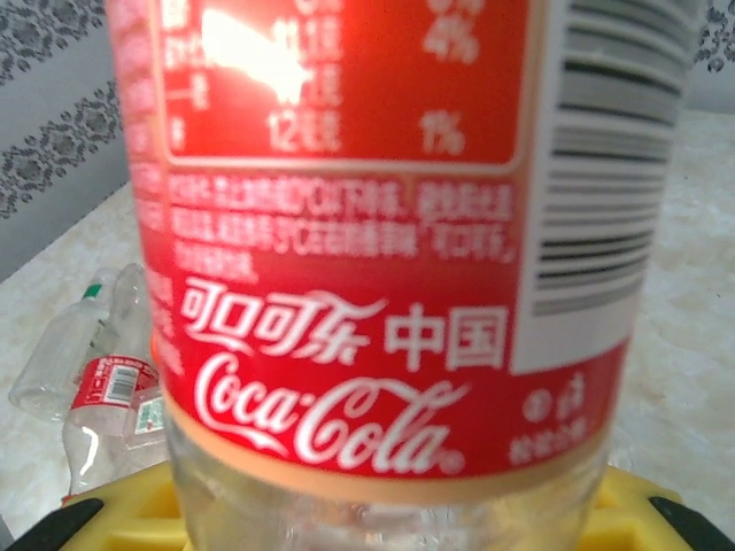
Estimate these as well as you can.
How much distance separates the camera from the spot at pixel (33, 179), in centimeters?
Close to 64.8 cm.
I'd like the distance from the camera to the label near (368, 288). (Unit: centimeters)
About 4.9 cm.
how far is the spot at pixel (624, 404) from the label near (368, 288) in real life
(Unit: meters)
They're about 0.336 m apart.
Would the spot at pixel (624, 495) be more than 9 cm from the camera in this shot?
no
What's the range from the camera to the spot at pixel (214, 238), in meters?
Roughly 0.051 m from the viewpoint.
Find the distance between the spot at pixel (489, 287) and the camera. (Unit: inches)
I'd say 2.0 in.
